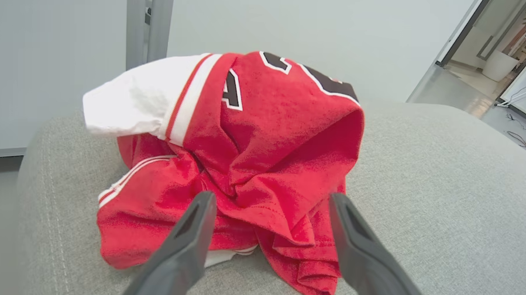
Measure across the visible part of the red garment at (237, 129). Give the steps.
Actual size ≈ 14.0 cm
Opposite edges: (217, 248), (251, 52)
Apparent size = √((251 - 217)² + (248 - 52)²) = 199 px
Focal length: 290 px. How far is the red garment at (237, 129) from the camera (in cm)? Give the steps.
Distance = focal length × actual size / apparent size = 290 × 14.0 / 199 = 20.4 cm
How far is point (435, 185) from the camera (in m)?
0.394
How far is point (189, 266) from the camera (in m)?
0.082
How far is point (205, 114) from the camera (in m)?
0.191
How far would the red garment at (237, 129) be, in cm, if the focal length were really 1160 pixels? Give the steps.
Distance = focal length × actual size / apparent size = 1160 × 14.0 / 199 = 81.6 cm
